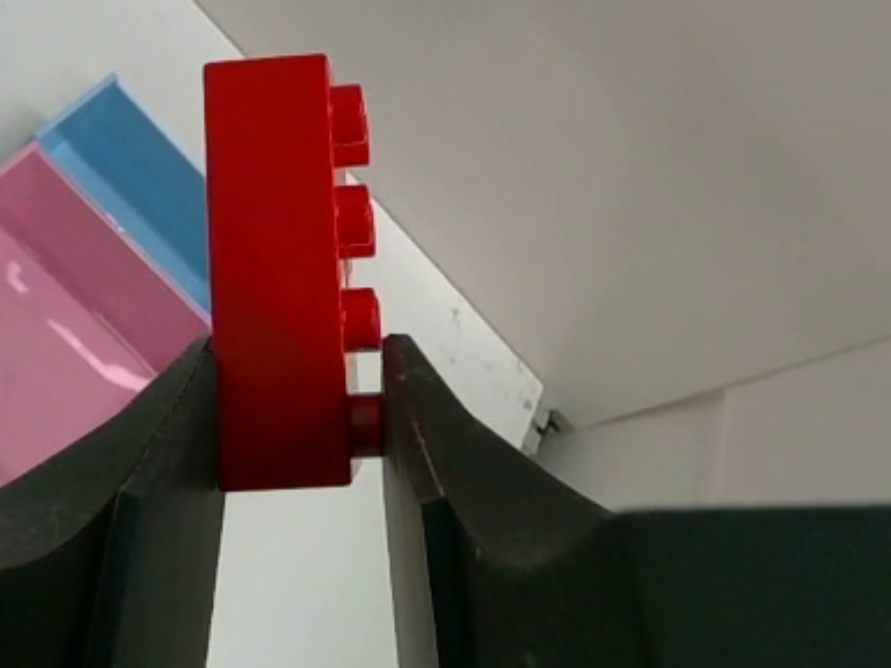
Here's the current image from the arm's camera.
- Getting the red plastic brick at (x=284, y=128) to the pink plastic bin at (x=17, y=323) means moving it which way on screen, right or left?
- left
- Would getting the red plastic brick at (x=284, y=128) to the pink plastic bin at (x=17, y=323) involve moving it closer to the camera or farther from the camera?
- farther
- Is the red plastic brick at (x=284, y=128) narrow enough for a parallel gripper with a 2 inches stroke? Answer yes or no.
- yes
- What vertical direction in the picture is the red plastic brick at (x=284, y=128) from the pink plastic bin at (x=17, y=323), up or down?
- up
